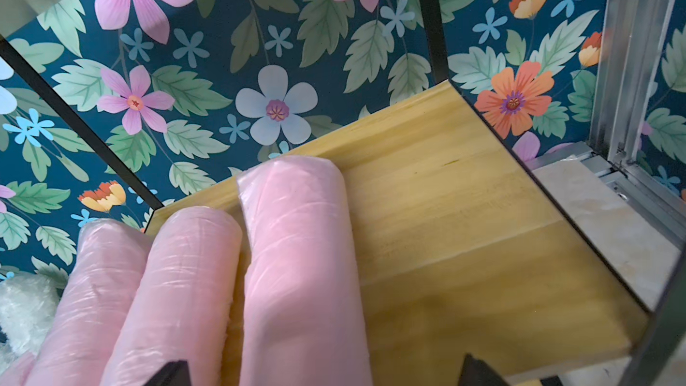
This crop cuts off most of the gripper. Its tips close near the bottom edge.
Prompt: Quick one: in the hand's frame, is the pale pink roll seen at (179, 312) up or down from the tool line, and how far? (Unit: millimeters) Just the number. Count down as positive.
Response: +25

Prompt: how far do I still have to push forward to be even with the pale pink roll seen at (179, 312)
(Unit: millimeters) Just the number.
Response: 49

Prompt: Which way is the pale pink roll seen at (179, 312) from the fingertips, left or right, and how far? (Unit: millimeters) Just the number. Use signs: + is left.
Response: +68

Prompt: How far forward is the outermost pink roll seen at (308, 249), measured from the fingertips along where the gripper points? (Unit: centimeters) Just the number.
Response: 5.9

